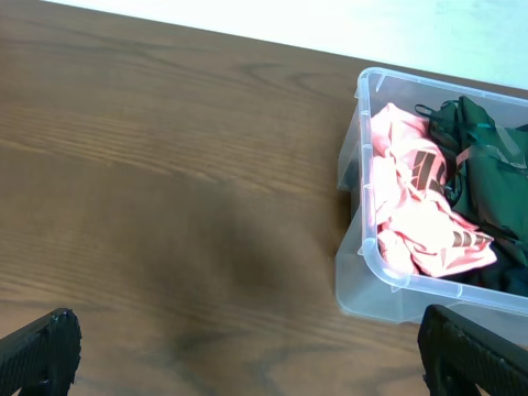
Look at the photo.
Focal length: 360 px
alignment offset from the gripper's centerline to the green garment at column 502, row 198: right 227 mm / down 64 mm
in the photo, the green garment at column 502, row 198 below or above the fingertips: above
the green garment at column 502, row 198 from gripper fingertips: 314 mm
